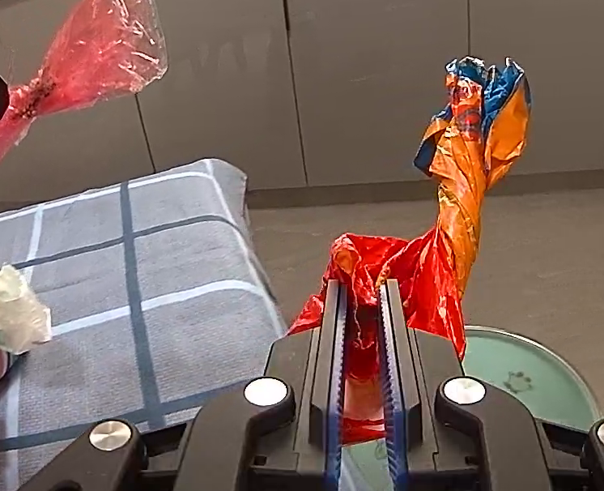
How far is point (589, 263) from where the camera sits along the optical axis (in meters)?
1.02

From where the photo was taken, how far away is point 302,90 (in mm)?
1165

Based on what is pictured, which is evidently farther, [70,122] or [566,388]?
[70,122]

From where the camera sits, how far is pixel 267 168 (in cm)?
130.6

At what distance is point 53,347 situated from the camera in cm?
34.1

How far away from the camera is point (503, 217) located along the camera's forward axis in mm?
1215

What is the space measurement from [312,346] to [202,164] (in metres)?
0.52

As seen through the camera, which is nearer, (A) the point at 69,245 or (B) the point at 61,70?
(B) the point at 61,70

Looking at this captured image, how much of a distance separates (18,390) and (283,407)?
316 millimetres

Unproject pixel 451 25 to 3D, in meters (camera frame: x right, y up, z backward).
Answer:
(0.337, 0.497, -1.023)

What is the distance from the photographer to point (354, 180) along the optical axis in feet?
4.26

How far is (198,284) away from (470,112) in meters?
0.27

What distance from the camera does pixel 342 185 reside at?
1312 millimetres

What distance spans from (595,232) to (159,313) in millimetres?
1119

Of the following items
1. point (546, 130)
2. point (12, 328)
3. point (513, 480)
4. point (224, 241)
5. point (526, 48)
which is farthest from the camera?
point (546, 130)

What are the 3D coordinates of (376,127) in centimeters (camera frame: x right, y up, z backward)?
(18.2, 29.0, -120.2)

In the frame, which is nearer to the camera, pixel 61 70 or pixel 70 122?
pixel 61 70

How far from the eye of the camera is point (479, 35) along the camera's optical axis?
1.03m

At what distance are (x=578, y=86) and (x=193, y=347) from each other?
114.7 cm

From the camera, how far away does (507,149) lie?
0.16 meters

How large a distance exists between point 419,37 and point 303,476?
1.14 metres

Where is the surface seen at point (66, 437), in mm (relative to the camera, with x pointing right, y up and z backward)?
(-148, -123, -273)

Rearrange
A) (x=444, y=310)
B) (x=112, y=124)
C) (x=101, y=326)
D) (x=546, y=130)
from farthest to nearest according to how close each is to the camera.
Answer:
(x=112, y=124), (x=546, y=130), (x=101, y=326), (x=444, y=310)
